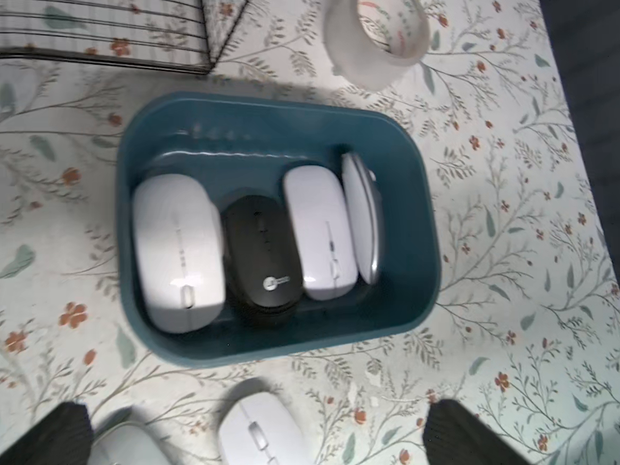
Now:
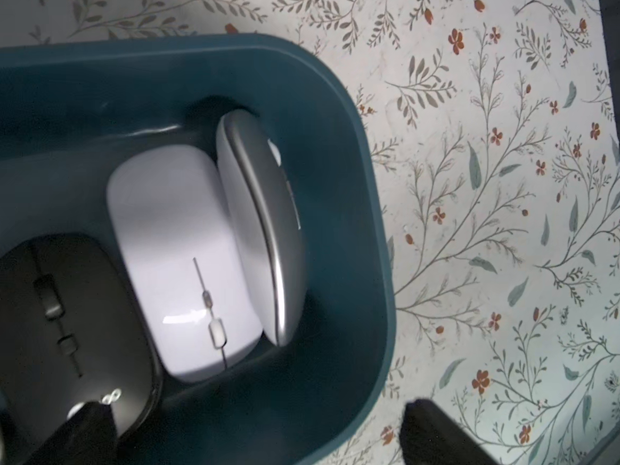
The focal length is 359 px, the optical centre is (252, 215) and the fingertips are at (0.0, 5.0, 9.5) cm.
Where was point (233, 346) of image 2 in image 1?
[341, 281]
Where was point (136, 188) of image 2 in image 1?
[298, 182]
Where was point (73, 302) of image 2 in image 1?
[270, 227]
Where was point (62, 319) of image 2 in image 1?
[265, 233]
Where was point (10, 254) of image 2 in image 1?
[239, 200]
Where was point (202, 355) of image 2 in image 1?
[324, 281]
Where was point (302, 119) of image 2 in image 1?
[390, 161]
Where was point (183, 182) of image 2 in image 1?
[322, 184]
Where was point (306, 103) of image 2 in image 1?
[392, 151]
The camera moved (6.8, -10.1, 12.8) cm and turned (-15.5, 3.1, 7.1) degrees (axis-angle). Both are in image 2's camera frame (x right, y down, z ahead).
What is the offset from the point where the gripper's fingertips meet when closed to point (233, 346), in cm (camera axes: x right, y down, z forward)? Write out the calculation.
In image 1: (341, 281)
Lens distortion: small
Without the rotation = (341, 281) rotated by (15.5, -3.1, -7.1) degrees = (321, 173)
Parallax in y = 173 - 346 = -173 px
Pixels from centre = 173 - 215 = -42 px
Depth = (focal length · move down - pixels from centre · move ahead) / parallax = (359 · (-10.1) - (-42) · 12.8) / (-173) = (-3625.9 - (-537.6)) / (-173) = -3088.3 / (-173) = 17.9 cm
Right of the camera ≈ -0.9 cm
Down from the camera ≈ 6.1 cm
Offset = (right, down, depth) - fingertips = (-0.9, 6.1, 17.9) - (0.0, 5.0, 9.5) = (-0.9, 1.1, 8.4) cm
If I closed now, would that point be between the fingertips? no
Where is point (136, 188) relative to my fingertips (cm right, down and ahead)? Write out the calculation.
In image 1: (298, 182)
Lens distortion: small
Without the rotation = (298, 182) rotated by (15.5, -3.1, -7.1) degrees = (270, 75)
Parallax in x = 270 - 136 = 134 px
Pixels from centre = 270 - 252 = 18 px
Depth = (focal length · move right - pixels from centre · move ahead) / parallax = (359 · 6.8 - 18 · 12.8) / 134 = (2441.2 - 230.4) / 134 = 2210.8 / 134 = 16.5 cm
Right of the camera = (x - centre x) · depth / focal length = (136 - 252) · 16.5 / 359 = -5.3 cm
Down from the camera = (y - centre y) · depth / focal length = (188 - 215) · 16.5 / 359 = -1.2 cm
Offset = (right, down, depth) - fingertips = (-5.3, -1.2, 16.5) - (0.0, 5.0, 9.5) = (-5.3, -6.2, 7.0) cm
If I closed now, would that point be between the fingertips? no
